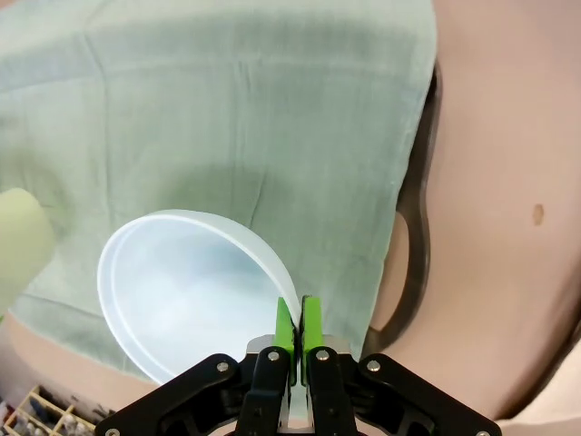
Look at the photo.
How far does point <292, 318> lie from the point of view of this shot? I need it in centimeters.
13.1 cm
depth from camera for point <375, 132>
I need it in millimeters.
171 mm
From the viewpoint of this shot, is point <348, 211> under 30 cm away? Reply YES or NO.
YES
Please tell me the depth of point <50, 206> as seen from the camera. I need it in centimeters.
23.0 cm
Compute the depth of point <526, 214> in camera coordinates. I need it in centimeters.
18.7 cm
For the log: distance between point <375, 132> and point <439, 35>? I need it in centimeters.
7.3 cm
